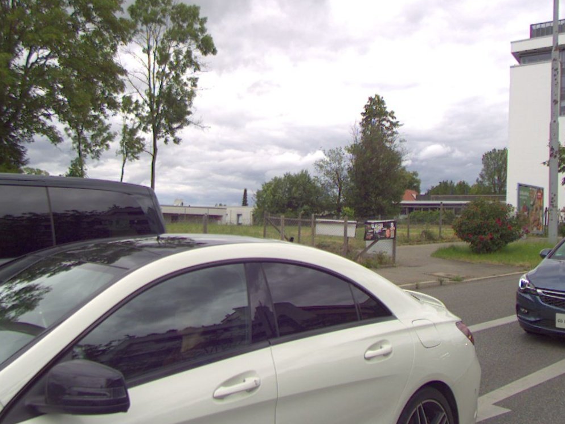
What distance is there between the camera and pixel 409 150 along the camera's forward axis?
6170cm

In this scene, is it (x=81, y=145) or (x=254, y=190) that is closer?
(x=81, y=145)

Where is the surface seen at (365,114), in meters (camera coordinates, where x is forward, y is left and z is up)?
(67.95, -9.66, 11.05)

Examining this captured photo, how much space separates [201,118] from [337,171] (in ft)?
97.7

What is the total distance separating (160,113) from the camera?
34.0 metres

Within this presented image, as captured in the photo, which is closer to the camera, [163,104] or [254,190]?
[163,104]

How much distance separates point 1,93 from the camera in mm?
23003

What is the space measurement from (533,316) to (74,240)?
596 cm

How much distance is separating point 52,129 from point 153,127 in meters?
9.38

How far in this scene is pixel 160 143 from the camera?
1297 inches

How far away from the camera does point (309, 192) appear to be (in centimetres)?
5790

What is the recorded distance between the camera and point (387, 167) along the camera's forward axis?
204 ft

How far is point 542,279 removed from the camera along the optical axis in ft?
23.2

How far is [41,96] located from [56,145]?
212 cm

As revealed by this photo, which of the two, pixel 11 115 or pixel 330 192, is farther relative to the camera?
pixel 330 192

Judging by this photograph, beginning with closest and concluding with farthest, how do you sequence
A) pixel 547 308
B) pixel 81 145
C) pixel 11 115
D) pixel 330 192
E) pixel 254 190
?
pixel 547 308
pixel 11 115
pixel 81 145
pixel 254 190
pixel 330 192

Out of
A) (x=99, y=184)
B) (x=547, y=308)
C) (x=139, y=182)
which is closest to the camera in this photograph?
(x=99, y=184)

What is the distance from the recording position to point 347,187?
199ft

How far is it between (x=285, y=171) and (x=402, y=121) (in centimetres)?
1983

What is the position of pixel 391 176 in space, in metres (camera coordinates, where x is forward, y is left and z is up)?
(62.38, -11.62, 3.67)

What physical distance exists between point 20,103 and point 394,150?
44529 mm

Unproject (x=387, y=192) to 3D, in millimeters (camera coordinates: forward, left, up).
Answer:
(62394, -11225, 1961)

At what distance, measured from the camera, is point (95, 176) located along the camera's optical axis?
488cm
